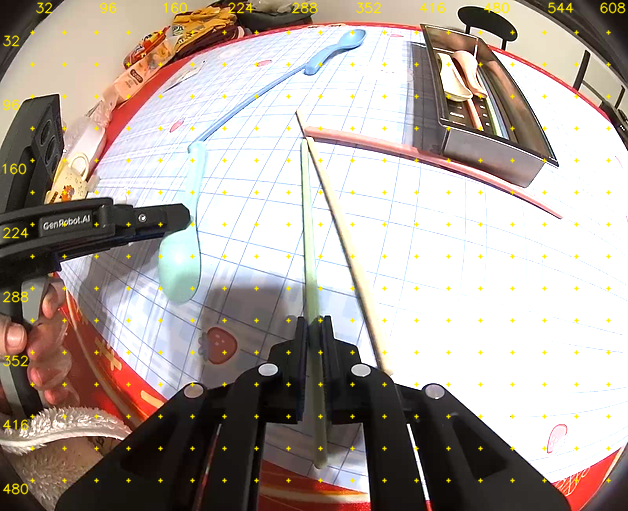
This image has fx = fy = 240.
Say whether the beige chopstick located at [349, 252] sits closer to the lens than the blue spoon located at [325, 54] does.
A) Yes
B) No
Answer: A) Yes
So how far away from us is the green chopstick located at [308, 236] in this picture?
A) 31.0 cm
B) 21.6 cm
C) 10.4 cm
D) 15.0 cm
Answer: D) 15.0 cm
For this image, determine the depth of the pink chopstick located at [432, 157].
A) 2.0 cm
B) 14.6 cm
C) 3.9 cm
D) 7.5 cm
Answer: B) 14.6 cm
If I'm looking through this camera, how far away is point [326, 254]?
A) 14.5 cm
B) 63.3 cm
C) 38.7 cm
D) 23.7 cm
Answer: A) 14.5 cm
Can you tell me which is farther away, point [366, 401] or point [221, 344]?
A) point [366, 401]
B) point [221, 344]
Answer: B) point [221, 344]
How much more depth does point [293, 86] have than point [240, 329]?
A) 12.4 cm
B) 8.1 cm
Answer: B) 8.1 cm
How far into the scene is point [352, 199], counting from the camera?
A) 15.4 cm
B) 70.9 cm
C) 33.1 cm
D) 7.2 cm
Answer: A) 15.4 cm
